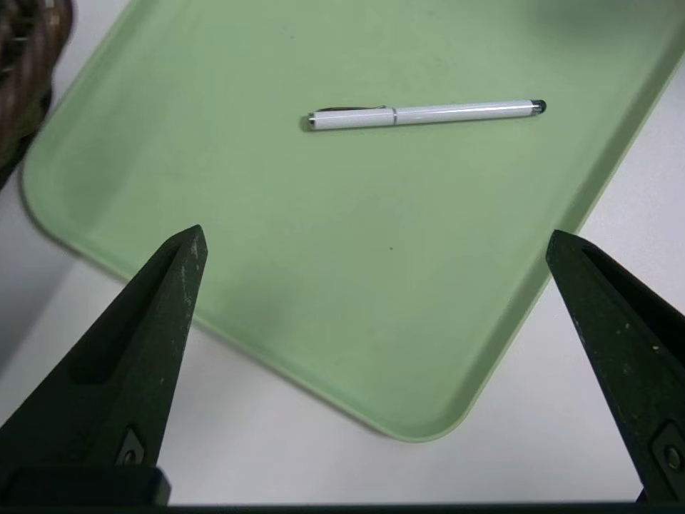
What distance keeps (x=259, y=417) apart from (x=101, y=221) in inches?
5.29

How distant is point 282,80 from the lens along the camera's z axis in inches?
9.81

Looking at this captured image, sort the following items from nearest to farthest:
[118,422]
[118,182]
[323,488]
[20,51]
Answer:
[118,422], [20,51], [118,182], [323,488]

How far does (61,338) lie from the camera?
23.7 centimetres

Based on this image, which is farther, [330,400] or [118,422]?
[330,400]

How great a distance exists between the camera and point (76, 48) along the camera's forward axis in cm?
23.5

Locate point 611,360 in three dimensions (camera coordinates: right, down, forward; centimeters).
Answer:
(5.5, 2.1, 9.3)

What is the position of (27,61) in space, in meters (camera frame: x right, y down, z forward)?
(-0.098, -0.061, 0.142)

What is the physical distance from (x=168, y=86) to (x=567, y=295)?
0.219 metres

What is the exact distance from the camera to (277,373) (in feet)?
0.836

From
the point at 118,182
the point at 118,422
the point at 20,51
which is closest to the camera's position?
the point at 118,422

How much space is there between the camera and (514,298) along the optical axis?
0.273 m

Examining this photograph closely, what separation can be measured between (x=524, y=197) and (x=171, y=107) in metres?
0.205

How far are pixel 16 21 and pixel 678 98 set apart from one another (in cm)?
34.9

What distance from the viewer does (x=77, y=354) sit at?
7.9 centimetres

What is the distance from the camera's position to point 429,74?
0.261 meters

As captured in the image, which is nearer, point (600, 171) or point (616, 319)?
point (616, 319)

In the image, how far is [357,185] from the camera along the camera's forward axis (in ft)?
0.841

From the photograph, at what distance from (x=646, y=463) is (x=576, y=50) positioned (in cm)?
26.5

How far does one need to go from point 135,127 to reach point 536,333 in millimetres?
255

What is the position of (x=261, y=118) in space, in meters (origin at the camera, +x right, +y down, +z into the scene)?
(-0.044, -0.075, 0.248)

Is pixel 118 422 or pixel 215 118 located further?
pixel 215 118

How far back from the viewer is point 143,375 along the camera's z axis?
82 millimetres
